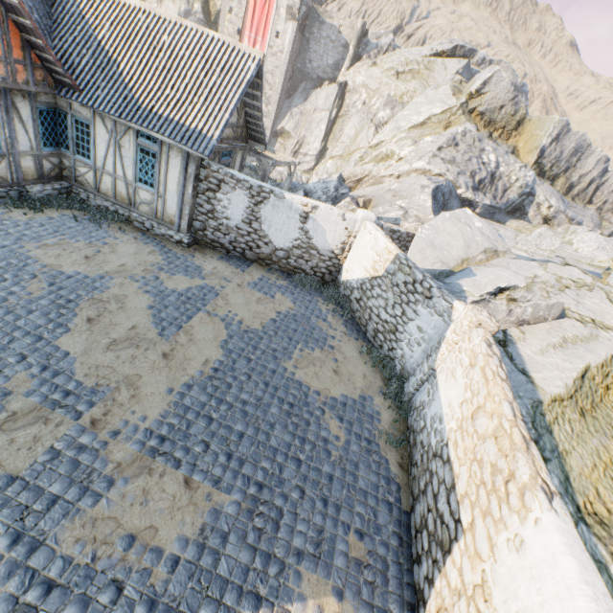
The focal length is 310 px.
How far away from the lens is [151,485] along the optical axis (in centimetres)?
505

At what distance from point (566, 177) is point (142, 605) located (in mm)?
33152

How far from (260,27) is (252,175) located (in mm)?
26182

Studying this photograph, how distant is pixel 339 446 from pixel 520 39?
108m

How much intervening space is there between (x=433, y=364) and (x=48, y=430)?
26.5 feet

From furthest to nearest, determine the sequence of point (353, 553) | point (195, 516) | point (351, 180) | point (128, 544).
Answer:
1. point (351, 180)
2. point (353, 553)
3. point (195, 516)
4. point (128, 544)

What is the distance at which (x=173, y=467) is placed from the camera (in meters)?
5.36

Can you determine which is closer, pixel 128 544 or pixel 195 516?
pixel 128 544

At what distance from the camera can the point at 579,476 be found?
5.68 meters

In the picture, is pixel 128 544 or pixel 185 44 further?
pixel 185 44

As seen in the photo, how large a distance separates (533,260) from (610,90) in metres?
88.4

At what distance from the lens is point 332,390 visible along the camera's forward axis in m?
8.13

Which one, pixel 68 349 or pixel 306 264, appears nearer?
pixel 68 349

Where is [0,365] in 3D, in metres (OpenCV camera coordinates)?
(-5.74, 1.11, 5.75)

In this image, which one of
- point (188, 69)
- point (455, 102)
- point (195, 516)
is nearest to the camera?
point (195, 516)

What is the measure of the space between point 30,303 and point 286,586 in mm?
7848

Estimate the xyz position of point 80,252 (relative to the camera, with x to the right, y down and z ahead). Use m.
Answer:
(-6.72, -1.61, 9.12)

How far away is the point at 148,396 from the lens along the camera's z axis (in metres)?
6.26

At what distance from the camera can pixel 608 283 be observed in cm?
1124

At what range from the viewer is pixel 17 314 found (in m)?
6.73

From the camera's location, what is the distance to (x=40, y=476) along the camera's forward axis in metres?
4.65

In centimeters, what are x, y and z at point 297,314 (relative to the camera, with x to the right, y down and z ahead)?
(-31, 28, 1037)

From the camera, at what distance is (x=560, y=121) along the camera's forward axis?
2241 cm
